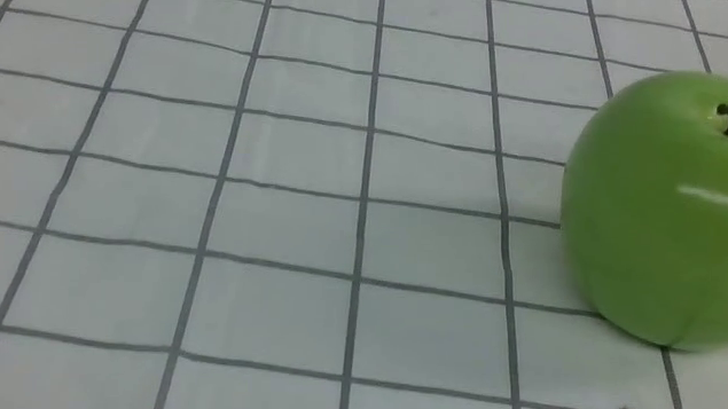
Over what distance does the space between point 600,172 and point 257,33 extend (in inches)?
6.73

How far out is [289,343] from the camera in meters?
0.284

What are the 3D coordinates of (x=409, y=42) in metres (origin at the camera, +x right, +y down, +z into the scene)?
(0.018, -0.065, 0.418)

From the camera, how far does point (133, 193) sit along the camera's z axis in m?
0.321

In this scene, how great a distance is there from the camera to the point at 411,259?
318 millimetres

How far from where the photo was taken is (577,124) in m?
0.393

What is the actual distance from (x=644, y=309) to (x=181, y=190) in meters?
0.144

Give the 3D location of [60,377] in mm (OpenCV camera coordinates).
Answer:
(-78, 44, 262)

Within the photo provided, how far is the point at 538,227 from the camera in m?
0.342

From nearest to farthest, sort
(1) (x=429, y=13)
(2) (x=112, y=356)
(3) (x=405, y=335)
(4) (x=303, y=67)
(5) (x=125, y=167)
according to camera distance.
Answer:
(2) (x=112, y=356) → (3) (x=405, y=335) → (5) (x=125, y=167) → (4) (x=303, y=67) → (1) (x=429, y=13)

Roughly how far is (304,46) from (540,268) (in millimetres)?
137

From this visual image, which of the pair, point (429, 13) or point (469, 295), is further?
point (429, 13)

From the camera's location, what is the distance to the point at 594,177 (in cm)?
28.5

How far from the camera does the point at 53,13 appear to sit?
390 mm

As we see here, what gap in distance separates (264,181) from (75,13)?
11.5 centimetres

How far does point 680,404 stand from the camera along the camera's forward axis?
0.291 metres

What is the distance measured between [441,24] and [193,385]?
0.220m

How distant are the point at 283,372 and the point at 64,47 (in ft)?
0.544

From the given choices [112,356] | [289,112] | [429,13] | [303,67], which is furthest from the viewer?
[429,13]

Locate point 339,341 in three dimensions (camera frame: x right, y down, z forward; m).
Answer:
(-0.007, 0.039, 0.287)

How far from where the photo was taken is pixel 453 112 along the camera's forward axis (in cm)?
38.4

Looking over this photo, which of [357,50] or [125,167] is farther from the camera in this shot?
[357,50]

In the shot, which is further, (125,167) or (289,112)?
(289,112)
